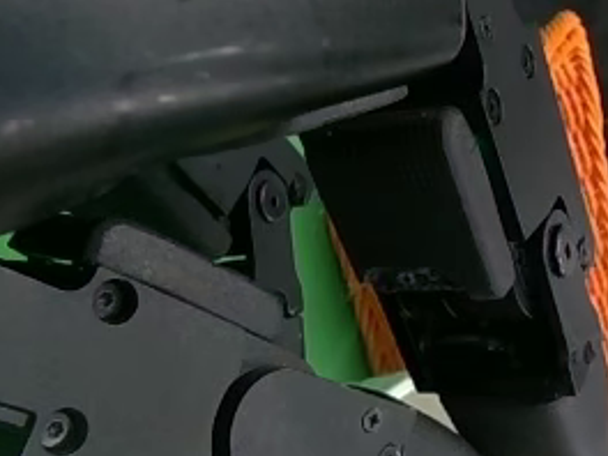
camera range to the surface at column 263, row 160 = 0.143 meters
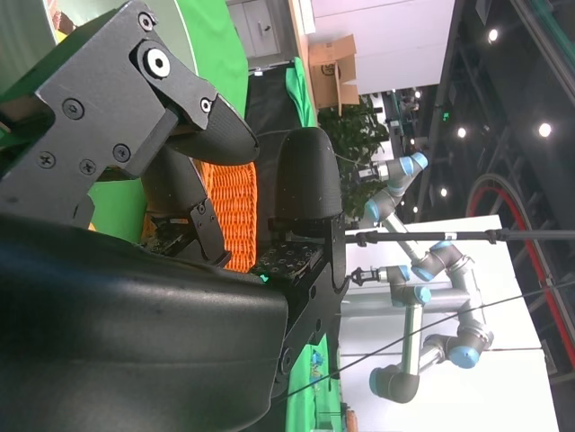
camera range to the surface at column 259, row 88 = 1.383 meters
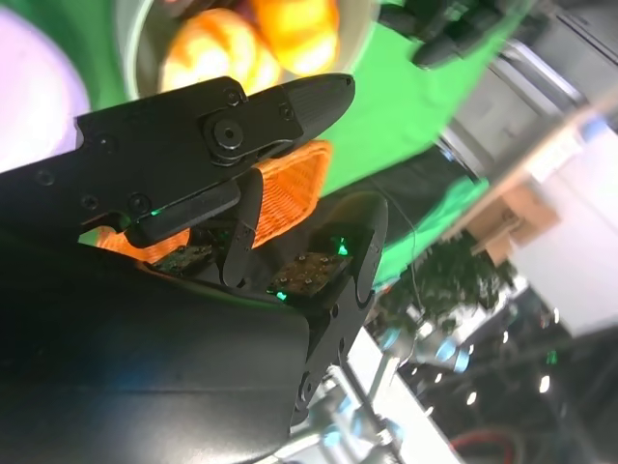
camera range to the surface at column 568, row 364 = 5.371 meters
